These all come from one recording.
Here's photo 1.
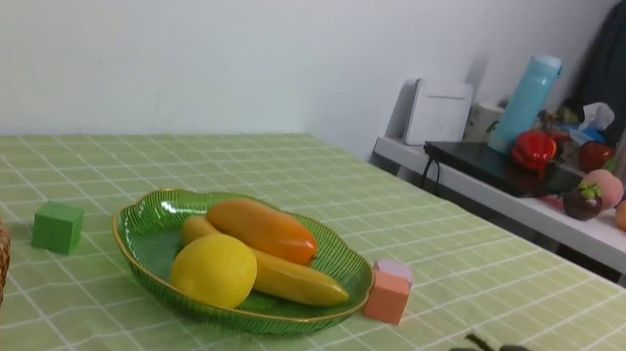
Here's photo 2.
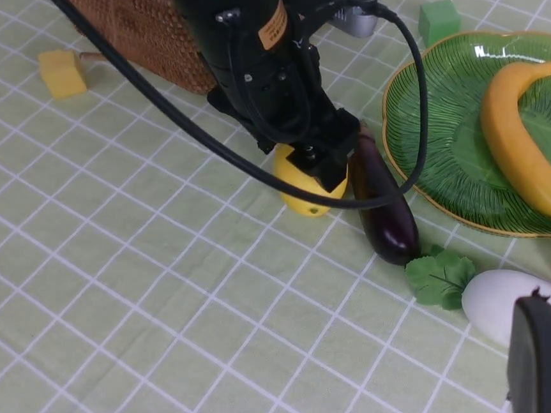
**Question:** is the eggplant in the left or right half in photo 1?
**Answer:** right

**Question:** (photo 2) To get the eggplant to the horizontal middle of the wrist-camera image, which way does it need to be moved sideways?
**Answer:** left

